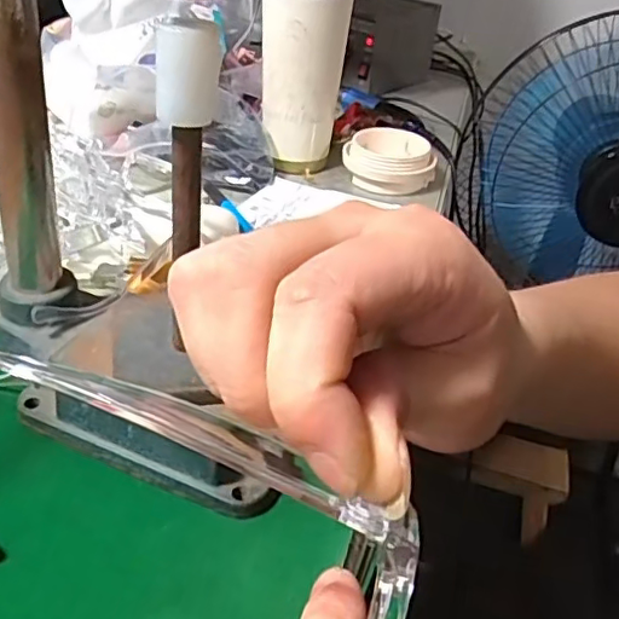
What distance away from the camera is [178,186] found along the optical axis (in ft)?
0.997

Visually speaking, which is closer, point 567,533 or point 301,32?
point 301,32

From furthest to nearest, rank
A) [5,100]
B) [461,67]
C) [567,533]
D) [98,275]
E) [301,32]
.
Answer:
[461,67], [567,533], [301,32], [98,275], [5,100]

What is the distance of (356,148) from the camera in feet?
2.074

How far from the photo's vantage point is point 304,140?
0.643m

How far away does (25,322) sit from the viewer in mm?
377

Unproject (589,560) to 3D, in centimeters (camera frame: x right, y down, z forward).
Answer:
(32.8, 29.3, 84.3)

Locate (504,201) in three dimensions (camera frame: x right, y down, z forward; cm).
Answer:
(21.5, -12.0, 75.4)

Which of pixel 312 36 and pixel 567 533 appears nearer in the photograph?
pixel 312 36

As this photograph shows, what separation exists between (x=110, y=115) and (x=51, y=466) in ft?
1.284

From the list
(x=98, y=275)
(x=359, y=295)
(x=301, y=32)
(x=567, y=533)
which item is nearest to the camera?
(x=359, y=295)

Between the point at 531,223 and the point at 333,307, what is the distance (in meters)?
0.716

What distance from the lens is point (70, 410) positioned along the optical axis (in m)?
0.343

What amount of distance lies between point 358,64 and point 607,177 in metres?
0.352

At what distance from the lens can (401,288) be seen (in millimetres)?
151

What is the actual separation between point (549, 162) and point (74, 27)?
0.488 metres

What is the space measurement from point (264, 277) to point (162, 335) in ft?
0.751

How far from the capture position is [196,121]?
0.281 metres

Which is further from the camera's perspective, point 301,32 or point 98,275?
point 301,32

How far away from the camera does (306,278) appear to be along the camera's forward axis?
0.467 ft

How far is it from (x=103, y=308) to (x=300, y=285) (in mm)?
291

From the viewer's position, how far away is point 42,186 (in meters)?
0.353

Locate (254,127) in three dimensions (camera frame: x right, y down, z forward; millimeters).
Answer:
(-53, -175, 640)
